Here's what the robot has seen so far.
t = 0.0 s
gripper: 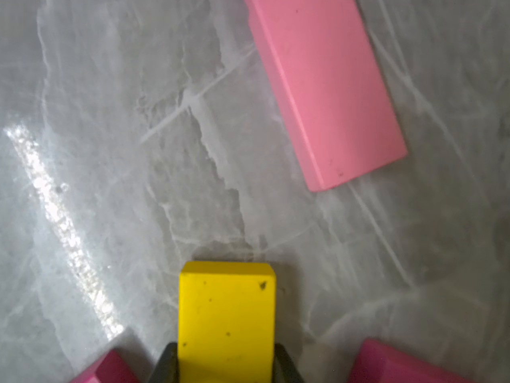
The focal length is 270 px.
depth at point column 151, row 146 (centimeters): 9.5
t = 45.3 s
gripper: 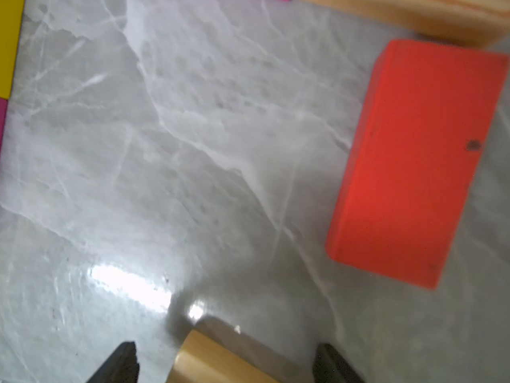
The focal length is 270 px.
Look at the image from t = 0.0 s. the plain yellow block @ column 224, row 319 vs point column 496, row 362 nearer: plain yellow block @ column 224, row 319
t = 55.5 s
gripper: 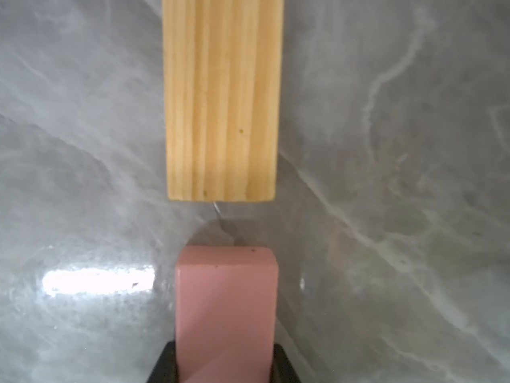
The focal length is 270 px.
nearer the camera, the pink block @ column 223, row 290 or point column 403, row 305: pink block @ column 223, row 290
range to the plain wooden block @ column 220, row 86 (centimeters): 6.8
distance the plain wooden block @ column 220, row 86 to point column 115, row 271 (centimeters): 6.6
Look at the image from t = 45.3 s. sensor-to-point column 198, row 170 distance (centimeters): 10.2
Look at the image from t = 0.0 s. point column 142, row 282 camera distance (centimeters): 9.4
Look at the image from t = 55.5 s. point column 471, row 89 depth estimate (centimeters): 9.1
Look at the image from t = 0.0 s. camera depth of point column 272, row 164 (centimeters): 10.0
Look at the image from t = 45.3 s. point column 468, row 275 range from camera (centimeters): 9.3
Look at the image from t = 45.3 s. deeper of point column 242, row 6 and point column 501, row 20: point column 242, row 6
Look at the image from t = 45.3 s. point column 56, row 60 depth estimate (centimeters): 10.8
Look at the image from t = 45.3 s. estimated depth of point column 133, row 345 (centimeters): 8.6
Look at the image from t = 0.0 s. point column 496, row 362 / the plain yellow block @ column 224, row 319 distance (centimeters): 10.6
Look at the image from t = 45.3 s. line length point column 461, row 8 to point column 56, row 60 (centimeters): 14.0
